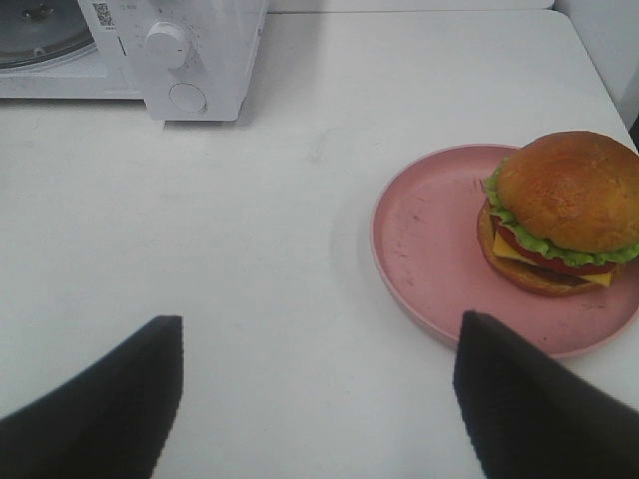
The separation between the fingertips and the burger at pixel (561, 209) measures 10.3 inches.
The side of the gripper that the round pink plate at pixel (429, 249) is on is the right.
Depth-wise, along the approach, the round pink plate at pixel (429, 249) lies in front of the fingers by 11.0 inches.
